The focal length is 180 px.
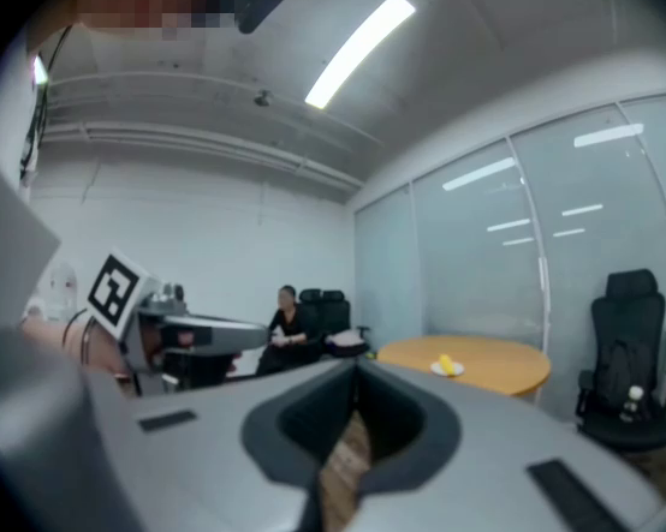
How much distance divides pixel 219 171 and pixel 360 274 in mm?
2482

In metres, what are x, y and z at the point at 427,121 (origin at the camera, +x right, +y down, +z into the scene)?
(1.065, -1.736, 1.656)

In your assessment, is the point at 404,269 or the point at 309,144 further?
the point at 309,144

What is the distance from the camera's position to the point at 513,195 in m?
0.951

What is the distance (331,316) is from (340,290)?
0.465m

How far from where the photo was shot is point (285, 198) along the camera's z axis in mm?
2600

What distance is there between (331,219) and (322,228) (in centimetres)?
24.2

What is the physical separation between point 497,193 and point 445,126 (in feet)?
3.328

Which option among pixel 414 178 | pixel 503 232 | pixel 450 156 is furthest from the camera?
pixel 414 178

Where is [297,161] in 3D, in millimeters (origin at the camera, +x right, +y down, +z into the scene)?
(-470, -1325, 2142)

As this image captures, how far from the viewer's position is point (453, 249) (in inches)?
55.78

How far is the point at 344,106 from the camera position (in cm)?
211.4

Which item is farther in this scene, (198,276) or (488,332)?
(198,276)

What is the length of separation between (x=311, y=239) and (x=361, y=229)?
74.4cm

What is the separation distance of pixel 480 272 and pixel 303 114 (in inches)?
114.87

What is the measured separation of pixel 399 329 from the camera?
189.5 centimetres

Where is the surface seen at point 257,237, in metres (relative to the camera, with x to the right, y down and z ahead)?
(-0.997, -0.383, 2.340)

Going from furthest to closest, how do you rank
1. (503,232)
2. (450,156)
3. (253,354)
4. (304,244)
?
(304,244) > (253,354) > (450,156) > (503,232)

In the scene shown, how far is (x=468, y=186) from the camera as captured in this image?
1297 millimetres

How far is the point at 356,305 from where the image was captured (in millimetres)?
2638

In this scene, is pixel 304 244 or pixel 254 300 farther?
pixel 304 244

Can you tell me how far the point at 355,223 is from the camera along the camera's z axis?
109.88 inches

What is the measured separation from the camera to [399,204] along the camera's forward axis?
2.028m
